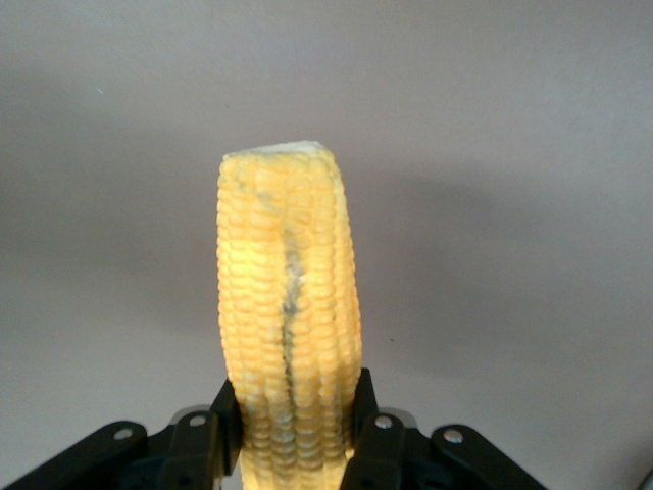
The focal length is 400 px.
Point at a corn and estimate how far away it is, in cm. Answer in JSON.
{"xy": [289, 311], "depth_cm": 11.5}
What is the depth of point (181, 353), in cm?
34.0
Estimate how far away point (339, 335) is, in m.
0.123
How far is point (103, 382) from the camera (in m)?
0.350
